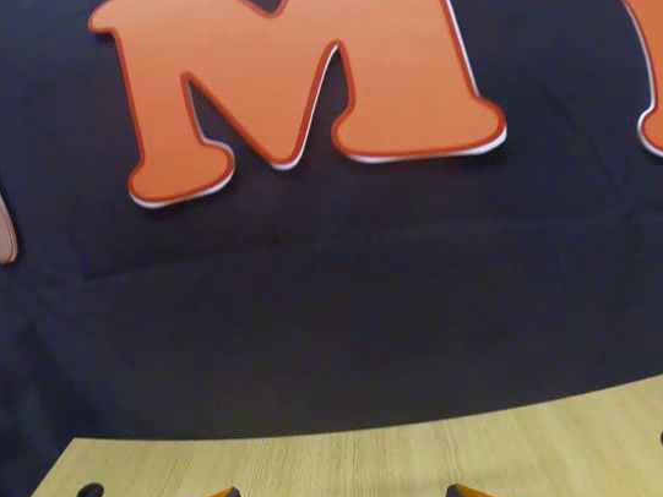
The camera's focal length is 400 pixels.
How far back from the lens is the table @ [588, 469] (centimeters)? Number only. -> 31
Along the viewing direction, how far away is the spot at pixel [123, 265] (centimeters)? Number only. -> 41
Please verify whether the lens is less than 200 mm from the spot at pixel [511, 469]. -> No
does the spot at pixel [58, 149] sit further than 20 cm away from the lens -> Yes
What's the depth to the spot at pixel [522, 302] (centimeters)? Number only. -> 39
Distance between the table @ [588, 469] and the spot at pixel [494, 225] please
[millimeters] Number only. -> 339
